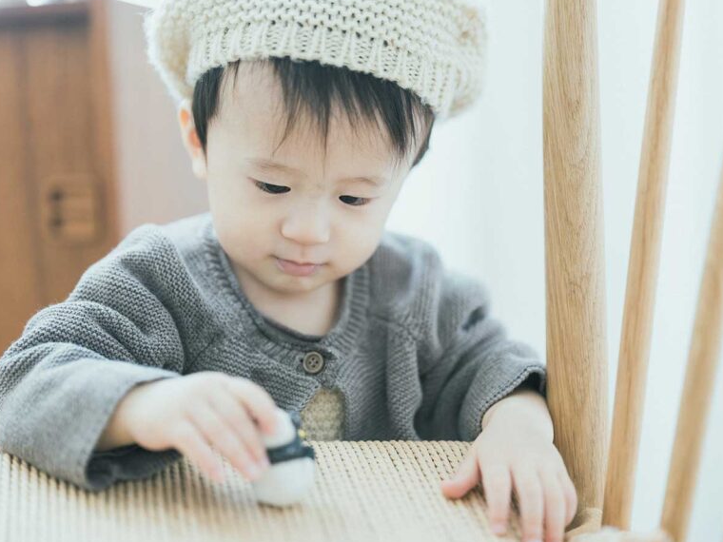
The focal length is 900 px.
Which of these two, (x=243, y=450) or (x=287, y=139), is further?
(x=287, y=139)

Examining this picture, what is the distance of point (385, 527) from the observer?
0.56 meters

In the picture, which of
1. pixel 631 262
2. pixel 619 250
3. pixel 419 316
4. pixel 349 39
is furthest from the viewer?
pixel 619 250

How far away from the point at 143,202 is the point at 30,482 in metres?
0.60

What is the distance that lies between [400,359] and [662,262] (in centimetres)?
37

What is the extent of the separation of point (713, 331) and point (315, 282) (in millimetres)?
406

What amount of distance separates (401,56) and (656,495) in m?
0.72

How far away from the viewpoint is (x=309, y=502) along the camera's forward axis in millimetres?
580

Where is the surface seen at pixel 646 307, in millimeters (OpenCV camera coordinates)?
(176, 23, 552)

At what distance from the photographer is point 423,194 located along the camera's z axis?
4.21ft

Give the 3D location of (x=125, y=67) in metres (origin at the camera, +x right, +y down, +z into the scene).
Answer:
(-0.28, -0.24, 1.09)

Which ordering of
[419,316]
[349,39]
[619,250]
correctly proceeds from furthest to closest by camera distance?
[619,250]
[419,316]
[349,39]

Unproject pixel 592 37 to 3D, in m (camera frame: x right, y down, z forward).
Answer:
(0.16, -0.16, 0.61)

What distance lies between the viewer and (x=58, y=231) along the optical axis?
112 cm

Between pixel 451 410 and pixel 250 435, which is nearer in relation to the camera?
pixel 250 435

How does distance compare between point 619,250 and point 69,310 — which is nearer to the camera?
point 69,310

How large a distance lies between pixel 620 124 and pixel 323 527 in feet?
2.33

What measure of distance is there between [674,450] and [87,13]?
0.85 metres

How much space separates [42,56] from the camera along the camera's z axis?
1085mm

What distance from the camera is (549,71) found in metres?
0.62

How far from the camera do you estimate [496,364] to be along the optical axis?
80 centimetres

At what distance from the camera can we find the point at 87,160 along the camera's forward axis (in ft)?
3.65

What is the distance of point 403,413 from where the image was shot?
33.6 inches
